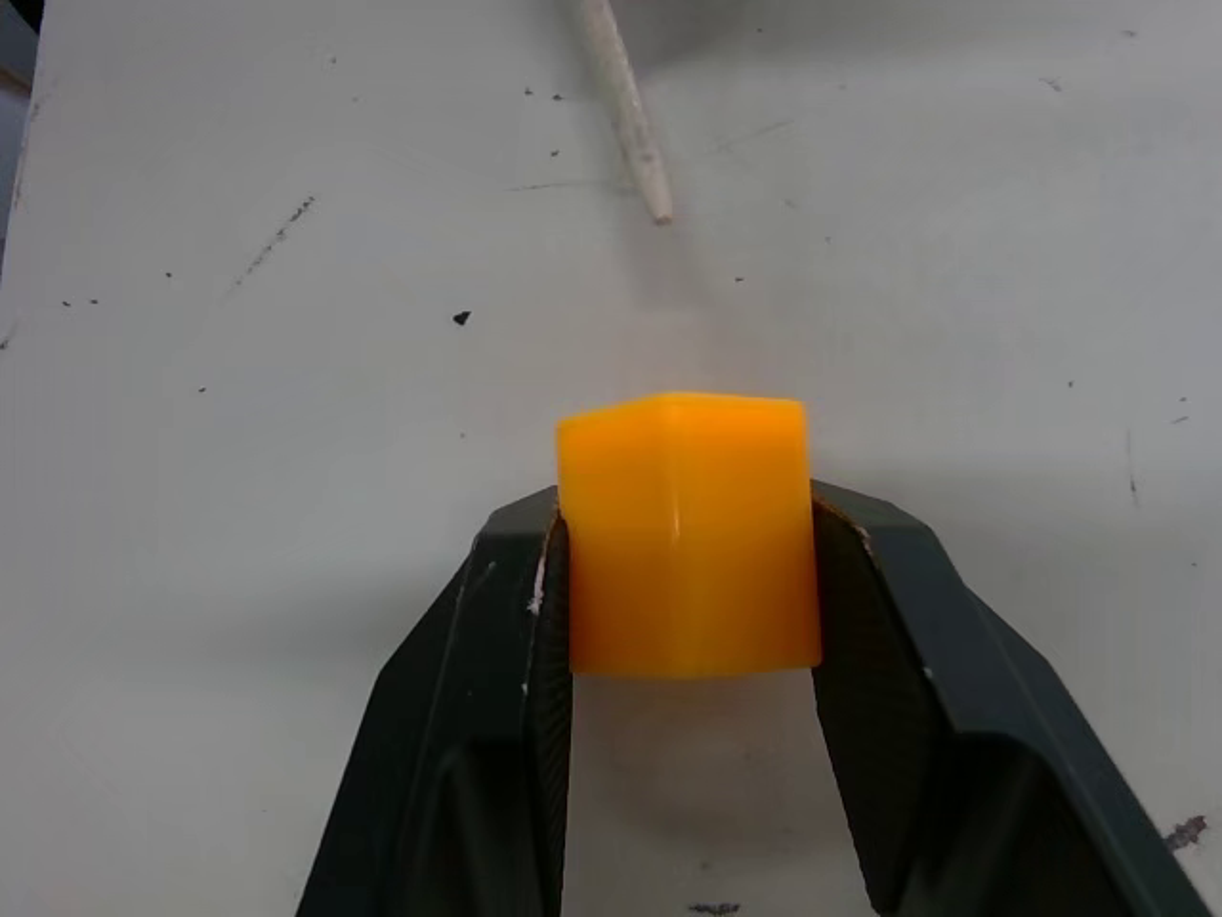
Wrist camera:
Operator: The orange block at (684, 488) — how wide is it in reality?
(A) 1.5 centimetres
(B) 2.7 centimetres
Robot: B
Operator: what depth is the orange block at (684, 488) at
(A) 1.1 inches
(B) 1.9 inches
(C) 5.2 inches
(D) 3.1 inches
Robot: D
